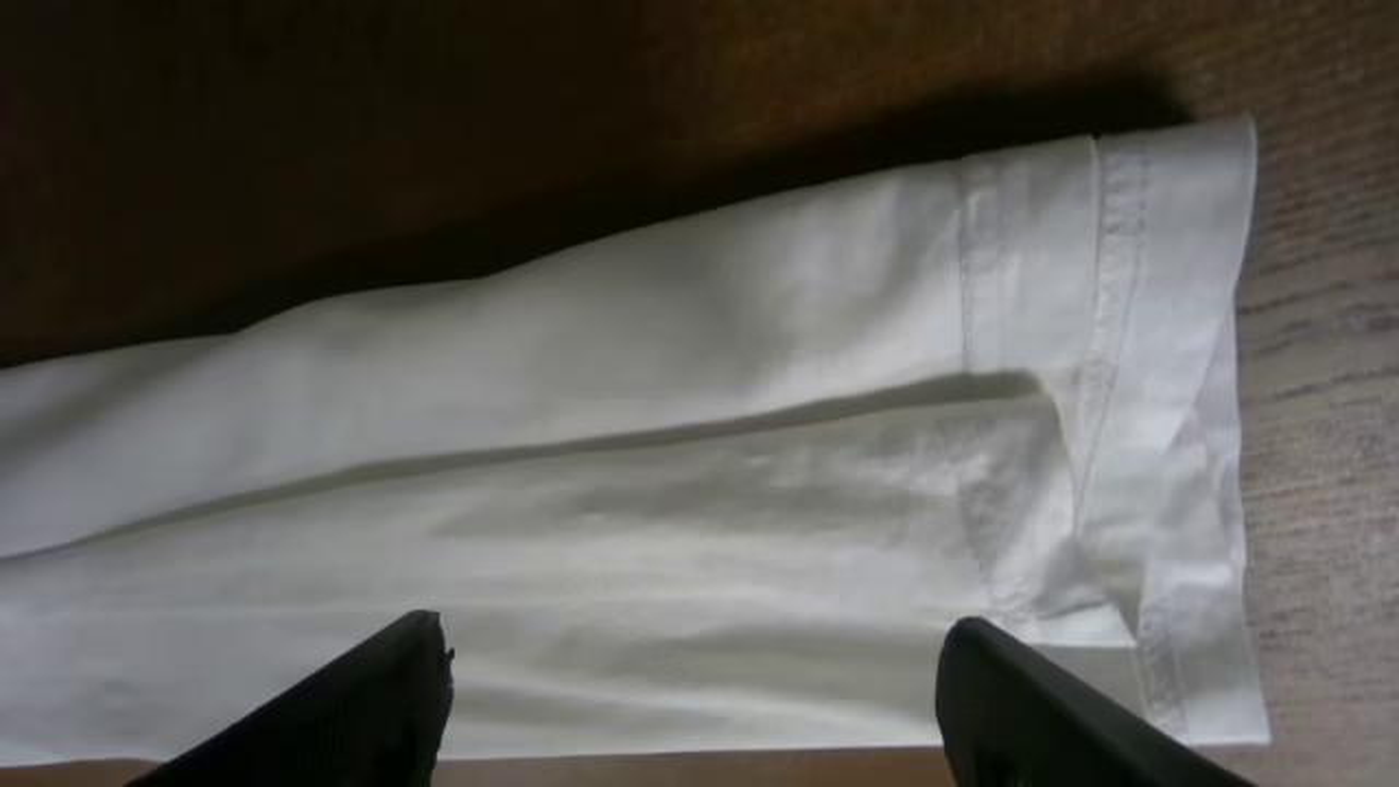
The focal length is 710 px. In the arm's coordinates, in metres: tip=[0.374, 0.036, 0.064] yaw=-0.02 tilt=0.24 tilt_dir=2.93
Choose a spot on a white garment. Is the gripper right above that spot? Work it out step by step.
White garment: at (827, 418)
Where the gripper would land: (761, 456)
Gap right in the image ≈ 0.013 m
Gap up in the image ≈ 0.009 m
Image right, in the arm's axes = (cos(yaw), sin(yaw)) = (cos(-0.02), sin(-0.02)) = (1.000, -0.020)
Image up, in the arm's axes = (-sin(yaw), cos(yaw)) = (0.020, 1.000)
Move = gap right × image right + gap up × image up = 0.013 × (1.000, -0.020) + 0.009 × (0.020, 1.000) = (0.013, 0.009) m
Goal = tip + move = (0.374, 0.036) + (0.013, 0.009) = (0.387, 0.045) m
Length of the move = √(0.013² + 0.009²) = 0.016 m
Lined up (within 0.02 m)? 0.016 < 0.02, so yes
